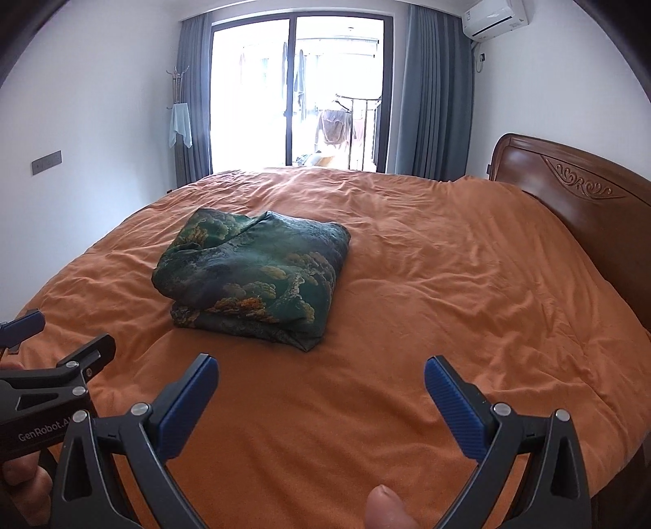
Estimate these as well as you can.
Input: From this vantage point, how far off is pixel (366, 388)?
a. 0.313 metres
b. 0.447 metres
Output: a. 0.313 metres
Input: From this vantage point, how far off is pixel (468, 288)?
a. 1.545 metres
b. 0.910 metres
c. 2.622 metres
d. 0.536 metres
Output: d. 0.536 metres
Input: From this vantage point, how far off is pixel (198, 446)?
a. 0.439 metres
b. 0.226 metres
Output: b. 0.226 metres
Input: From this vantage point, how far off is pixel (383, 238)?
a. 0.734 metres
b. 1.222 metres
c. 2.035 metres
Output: a. 0.734 metres
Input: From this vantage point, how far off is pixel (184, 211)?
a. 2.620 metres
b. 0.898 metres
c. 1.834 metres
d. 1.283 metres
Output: b. 0.898 metres
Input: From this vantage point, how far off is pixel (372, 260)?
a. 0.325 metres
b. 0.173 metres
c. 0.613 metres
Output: c. 0.613 metres
